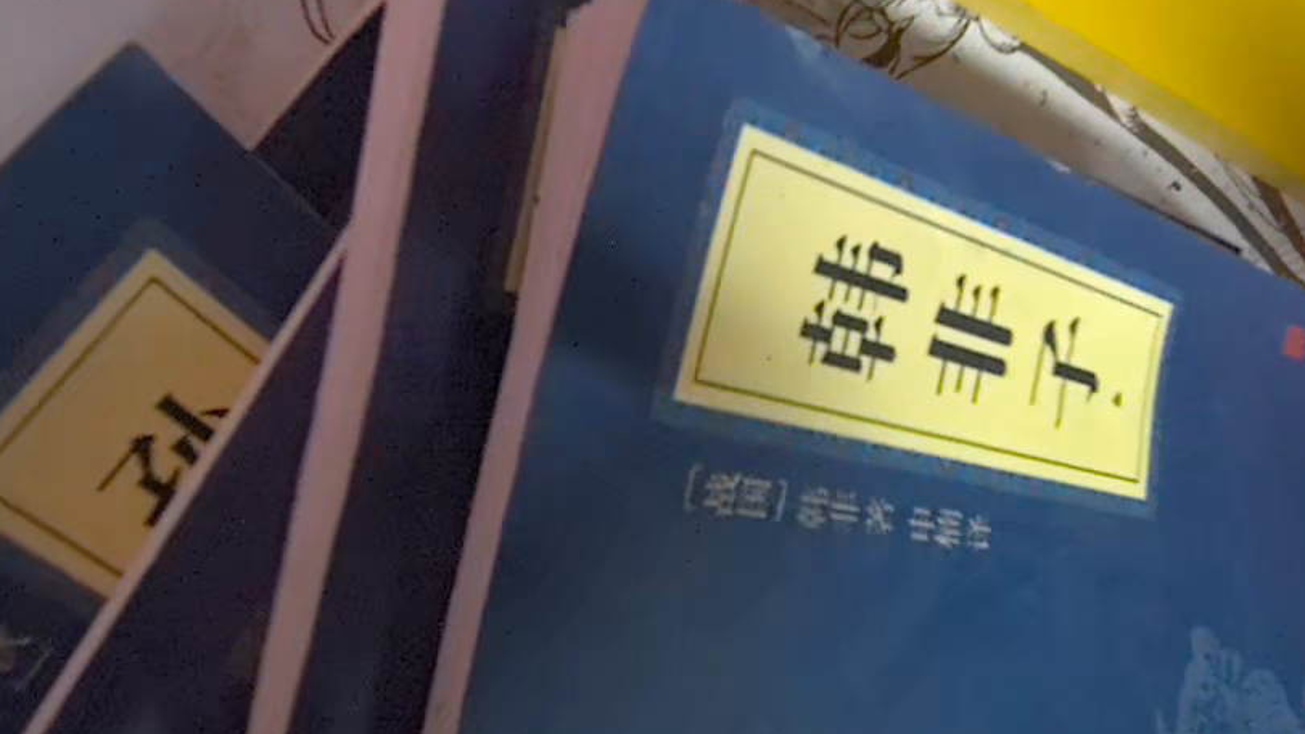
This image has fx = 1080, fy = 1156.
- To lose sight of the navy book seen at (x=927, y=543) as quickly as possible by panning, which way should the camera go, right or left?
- Left.
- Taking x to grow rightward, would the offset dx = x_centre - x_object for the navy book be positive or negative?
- Negative.
